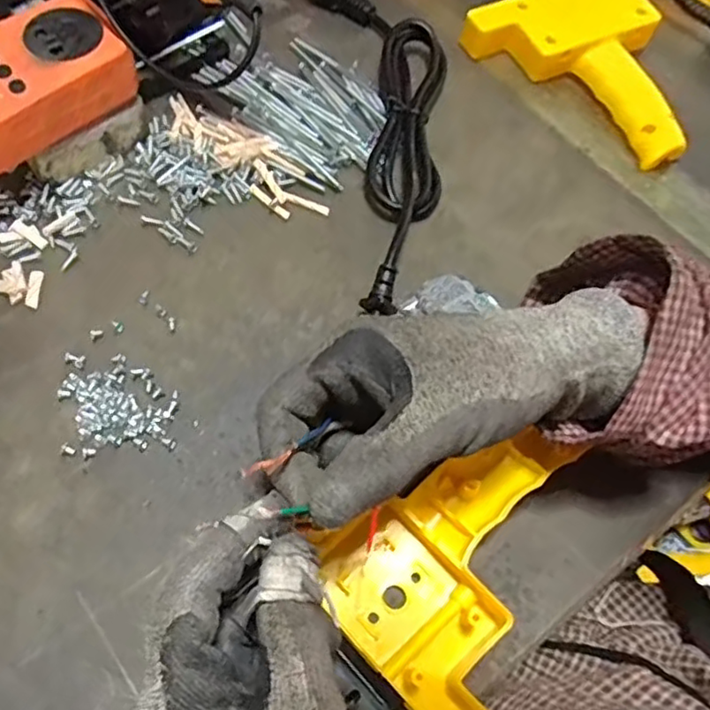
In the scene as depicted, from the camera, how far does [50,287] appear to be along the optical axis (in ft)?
1.12

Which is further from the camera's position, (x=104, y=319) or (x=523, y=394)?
(x=104, y=319)

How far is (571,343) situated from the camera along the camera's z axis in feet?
0.81

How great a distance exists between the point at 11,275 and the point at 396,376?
0.776 feet

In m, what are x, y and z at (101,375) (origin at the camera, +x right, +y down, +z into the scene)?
(-0.135, 0.011, 0.319)

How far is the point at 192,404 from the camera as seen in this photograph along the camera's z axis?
322 millimetres

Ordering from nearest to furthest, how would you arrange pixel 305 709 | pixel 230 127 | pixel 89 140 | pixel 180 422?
pixel 305 709 < pixel 180 422 < pixel 89 140 < pixel 230 127

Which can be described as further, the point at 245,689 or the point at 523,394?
the point at 523,394

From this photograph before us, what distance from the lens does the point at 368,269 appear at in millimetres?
379

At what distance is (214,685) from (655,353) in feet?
0.65

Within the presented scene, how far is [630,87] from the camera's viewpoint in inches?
18.12

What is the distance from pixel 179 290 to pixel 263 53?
19.3 centimetres

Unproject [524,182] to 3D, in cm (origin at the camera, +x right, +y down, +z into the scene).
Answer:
(10.7, -10.9, 42.3)

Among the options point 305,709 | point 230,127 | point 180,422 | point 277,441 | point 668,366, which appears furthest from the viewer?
point 230,127

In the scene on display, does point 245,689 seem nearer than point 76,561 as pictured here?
Yes

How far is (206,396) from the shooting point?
0.33 m

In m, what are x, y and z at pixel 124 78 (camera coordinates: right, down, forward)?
(-0.131, -0.155, 0.356)

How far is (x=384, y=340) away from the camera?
24.0 cm

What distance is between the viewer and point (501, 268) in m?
0.39

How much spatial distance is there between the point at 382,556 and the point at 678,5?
0.47m

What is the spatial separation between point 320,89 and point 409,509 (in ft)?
0.96

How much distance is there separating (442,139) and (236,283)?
172 mm

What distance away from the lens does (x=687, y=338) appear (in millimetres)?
259
